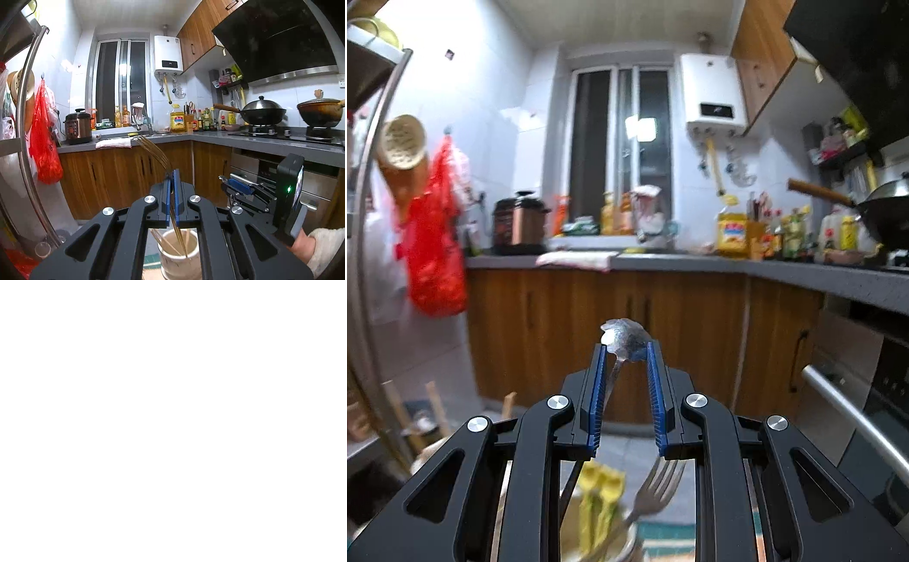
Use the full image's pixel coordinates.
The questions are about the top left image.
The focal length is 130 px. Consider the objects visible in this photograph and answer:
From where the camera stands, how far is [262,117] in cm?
66.1

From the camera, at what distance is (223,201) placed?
2.463 ft

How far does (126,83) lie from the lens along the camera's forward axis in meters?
1.580

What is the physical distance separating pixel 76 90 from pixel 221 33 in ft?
5.068

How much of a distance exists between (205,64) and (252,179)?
4.085 ft

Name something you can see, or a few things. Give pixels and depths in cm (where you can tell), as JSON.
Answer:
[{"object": "wok", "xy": [261, 113], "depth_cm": 63.8}, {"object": "white cylindrical holder", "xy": [179, 258]}, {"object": "grey L-shaped counter", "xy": [215, 137], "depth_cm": 76.0}, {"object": "curved steel post", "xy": [21, 120]}, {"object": "red bag", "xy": [43, 139]}]

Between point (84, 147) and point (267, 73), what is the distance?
60.06 inches

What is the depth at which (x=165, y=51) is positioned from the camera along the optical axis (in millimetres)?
1375

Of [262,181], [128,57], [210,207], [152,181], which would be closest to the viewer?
[210,207]

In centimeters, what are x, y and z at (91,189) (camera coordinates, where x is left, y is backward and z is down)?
(65.0, -90.1, 39.7)

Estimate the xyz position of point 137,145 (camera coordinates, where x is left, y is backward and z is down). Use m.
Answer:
(0.260, -0.992, 0.030)

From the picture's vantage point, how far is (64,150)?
78.8cm

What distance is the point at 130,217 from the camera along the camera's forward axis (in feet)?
0.208

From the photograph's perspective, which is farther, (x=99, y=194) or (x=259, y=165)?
(x=99, y=194)

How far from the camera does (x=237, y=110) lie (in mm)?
732

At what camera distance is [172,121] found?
1.485 m

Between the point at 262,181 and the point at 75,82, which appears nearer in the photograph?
the point at 262,181

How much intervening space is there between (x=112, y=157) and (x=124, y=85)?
1.086m
